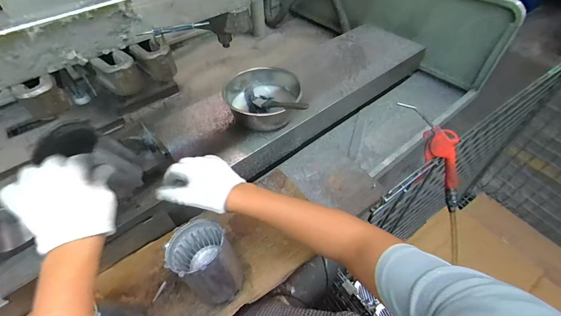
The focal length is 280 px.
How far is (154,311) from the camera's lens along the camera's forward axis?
1.575 ft

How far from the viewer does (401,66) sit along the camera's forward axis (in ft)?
3.035

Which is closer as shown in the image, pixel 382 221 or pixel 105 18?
pixel 105 18

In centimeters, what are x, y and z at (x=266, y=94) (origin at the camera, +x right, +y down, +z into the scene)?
(-3.8, -16.7, 73.1)

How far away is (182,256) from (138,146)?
0.241m

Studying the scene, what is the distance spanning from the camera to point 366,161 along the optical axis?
0.780 meters

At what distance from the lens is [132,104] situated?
0.934 meters

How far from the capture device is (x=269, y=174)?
65.6 centimetres

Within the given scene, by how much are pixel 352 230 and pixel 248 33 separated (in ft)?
3.598

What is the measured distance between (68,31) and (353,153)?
69.0cm

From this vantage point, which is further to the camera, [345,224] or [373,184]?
[373,184]

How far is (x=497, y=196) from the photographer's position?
1.601 metres

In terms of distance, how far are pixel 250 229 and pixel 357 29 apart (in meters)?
0.826

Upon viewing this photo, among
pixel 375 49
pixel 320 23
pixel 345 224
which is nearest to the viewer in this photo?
pixel 345 224

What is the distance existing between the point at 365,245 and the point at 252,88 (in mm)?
506

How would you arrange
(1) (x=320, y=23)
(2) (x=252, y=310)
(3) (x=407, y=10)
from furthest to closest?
1. (1) (x=320, y=23)
2. (3) (x=407, y=10)
3. (2) (x=252, y=310)

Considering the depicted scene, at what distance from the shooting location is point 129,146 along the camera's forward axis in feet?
1.798

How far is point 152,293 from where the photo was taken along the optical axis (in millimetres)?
494

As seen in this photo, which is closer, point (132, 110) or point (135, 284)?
point (135, 284)

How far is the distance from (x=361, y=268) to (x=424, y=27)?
0.925 meters

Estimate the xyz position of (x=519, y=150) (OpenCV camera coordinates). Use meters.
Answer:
(1.282, -0.041, 1.480)

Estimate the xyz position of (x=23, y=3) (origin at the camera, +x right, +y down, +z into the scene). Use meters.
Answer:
(-0.207, -0.125, 0.222)

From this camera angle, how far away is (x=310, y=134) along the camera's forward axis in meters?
0.761
